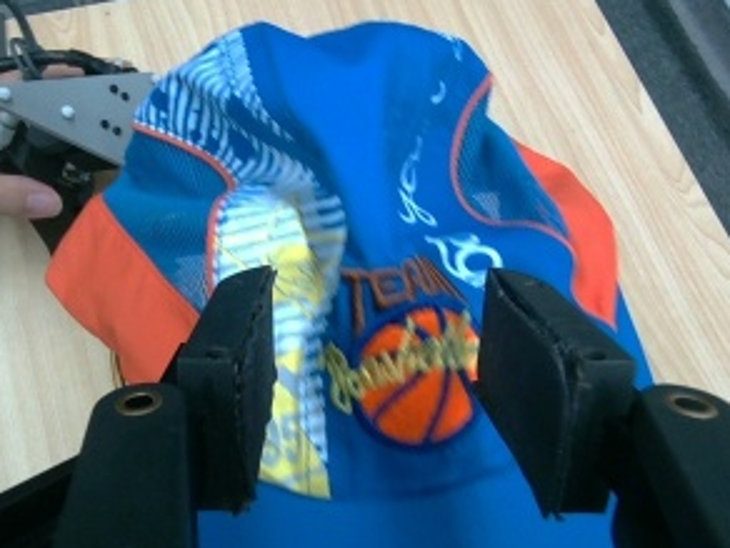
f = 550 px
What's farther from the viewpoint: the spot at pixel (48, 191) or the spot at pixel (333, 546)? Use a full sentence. Seen from the camera, of the spot at pixel (48, 191) and the spot at pixel (333, 546) the further one is the spot at pixel (48, 191).
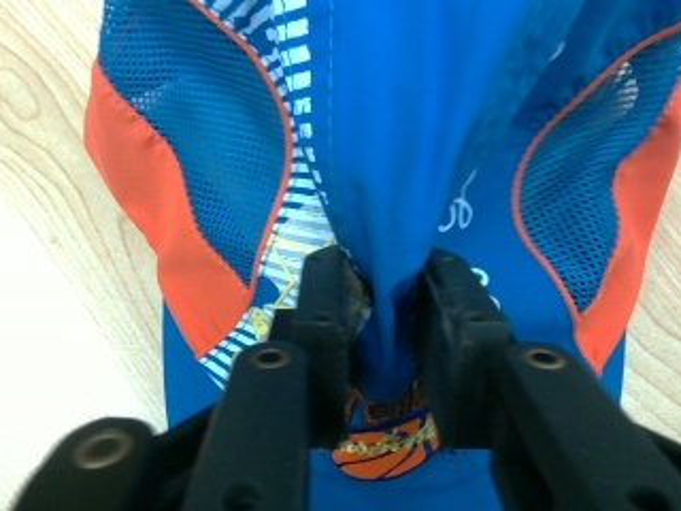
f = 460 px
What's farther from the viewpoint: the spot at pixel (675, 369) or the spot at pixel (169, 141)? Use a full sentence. Seen from the camera, of the spot at pixel (675, 369) and the spot at pixel (169, 141) the further one is the spot at pixel (675, 369).
